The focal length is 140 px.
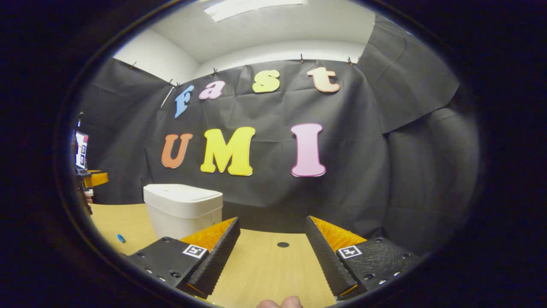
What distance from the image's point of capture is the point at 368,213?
54.0cm

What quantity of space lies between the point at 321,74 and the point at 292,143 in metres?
0.596

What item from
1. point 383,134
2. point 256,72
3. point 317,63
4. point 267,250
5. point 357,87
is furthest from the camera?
point 256,72

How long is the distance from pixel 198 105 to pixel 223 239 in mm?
1145

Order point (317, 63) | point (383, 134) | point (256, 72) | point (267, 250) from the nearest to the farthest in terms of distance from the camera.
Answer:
point (267, 250) < point (383, 134) < point (317, 63) < point (256, 72)

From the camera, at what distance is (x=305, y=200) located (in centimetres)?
64.2

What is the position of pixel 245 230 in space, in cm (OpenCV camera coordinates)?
(-17.6, 47.5, 68.1)

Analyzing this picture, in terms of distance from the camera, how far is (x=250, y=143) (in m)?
0.761

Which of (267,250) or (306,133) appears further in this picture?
(306,133)

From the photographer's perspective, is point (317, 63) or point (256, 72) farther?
point (256, 72)

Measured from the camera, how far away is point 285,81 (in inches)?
31.56

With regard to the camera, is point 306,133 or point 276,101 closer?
point 306,133

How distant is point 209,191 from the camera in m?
0.409

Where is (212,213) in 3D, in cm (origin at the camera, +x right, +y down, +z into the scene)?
(-18.3, 18.1, 33.6)

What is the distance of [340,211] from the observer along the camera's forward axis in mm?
593

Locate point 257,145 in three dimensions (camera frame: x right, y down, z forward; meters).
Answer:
(-0.101, -0.081, 0.750)

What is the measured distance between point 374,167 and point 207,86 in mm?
1395

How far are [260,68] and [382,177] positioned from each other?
1.197 meters

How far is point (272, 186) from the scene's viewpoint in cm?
68.4

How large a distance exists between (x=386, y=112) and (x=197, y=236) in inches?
34.30

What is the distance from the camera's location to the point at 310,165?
64.8 centimetres

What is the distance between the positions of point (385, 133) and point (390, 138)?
4.7cm

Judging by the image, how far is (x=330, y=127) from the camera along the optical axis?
2.134 feet
